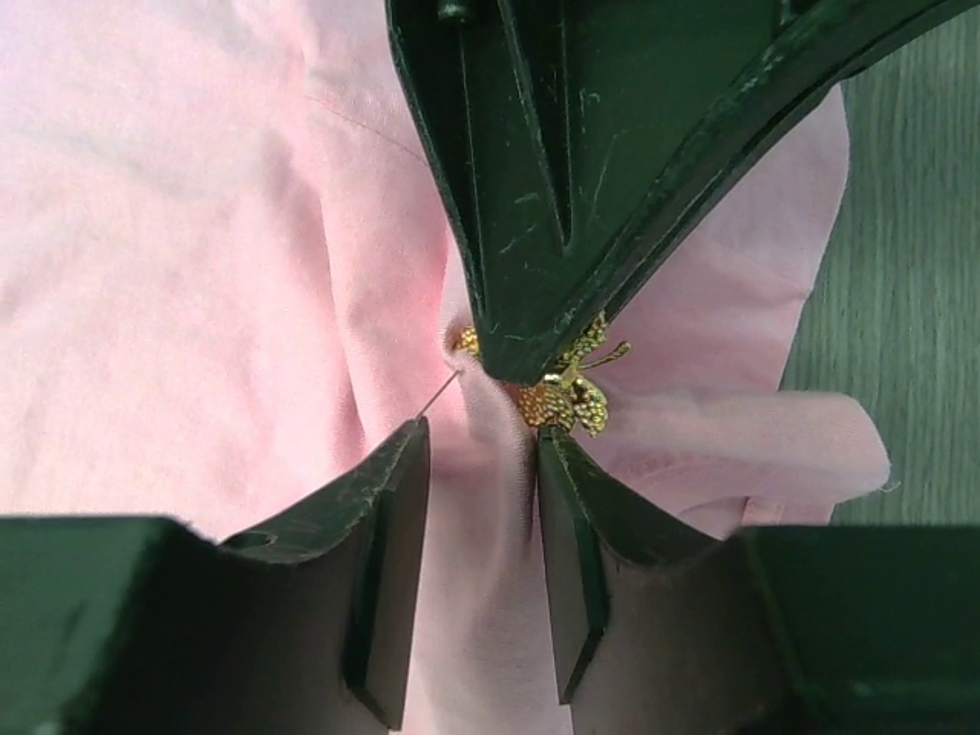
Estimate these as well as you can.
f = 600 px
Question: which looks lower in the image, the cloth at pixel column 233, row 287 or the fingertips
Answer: The fingertips

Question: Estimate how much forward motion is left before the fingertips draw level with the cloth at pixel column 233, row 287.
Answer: 6.3cm

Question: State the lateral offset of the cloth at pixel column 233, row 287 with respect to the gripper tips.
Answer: Left: 8.2cm

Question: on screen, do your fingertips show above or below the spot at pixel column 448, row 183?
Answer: Below

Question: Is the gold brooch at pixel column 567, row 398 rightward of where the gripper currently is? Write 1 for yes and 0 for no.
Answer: 1

